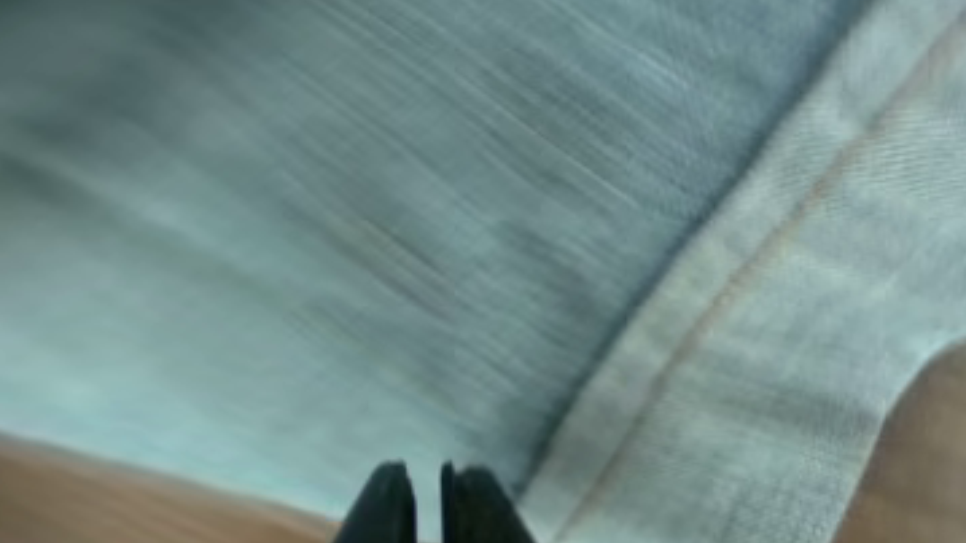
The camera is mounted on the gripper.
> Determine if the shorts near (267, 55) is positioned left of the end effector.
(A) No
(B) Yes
B
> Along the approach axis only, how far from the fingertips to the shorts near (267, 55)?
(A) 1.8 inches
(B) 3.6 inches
A
